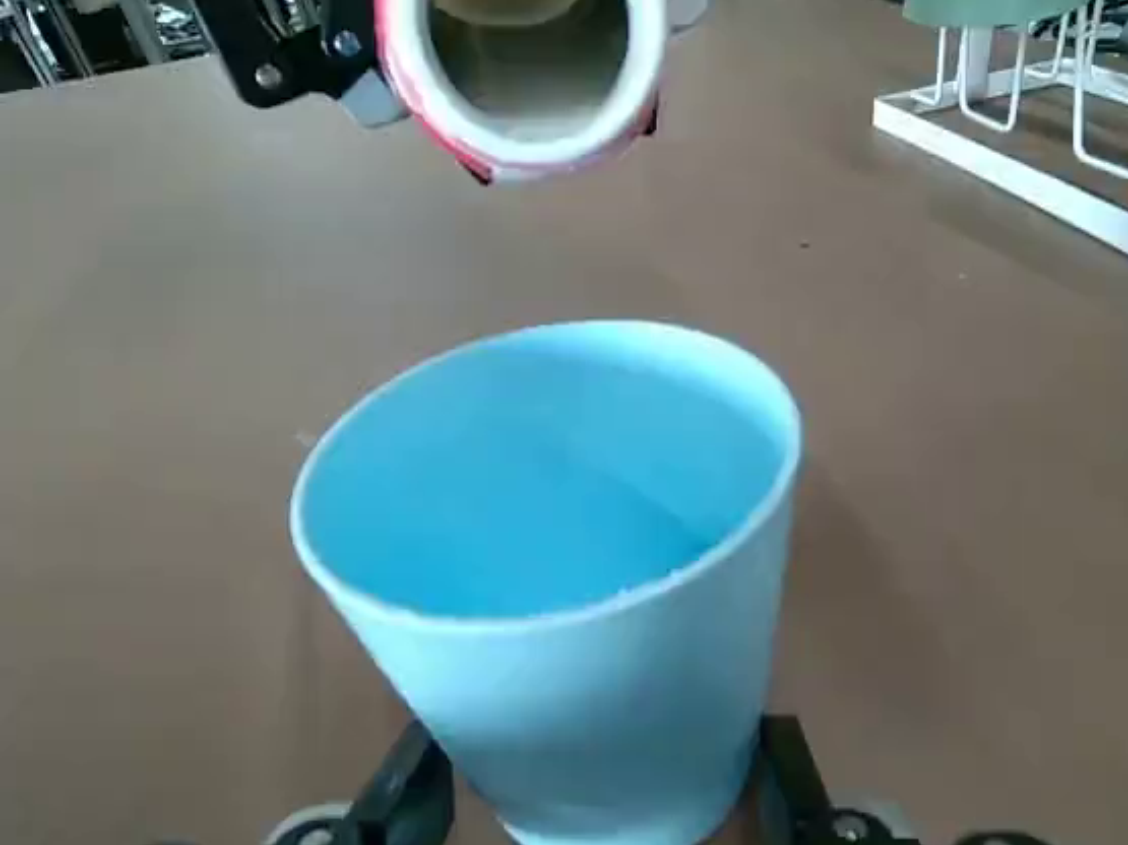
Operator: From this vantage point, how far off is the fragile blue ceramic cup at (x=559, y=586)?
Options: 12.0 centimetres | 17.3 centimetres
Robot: 17.3 centimetres
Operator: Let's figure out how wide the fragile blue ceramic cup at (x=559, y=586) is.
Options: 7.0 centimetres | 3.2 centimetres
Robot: 7.0 centimetres
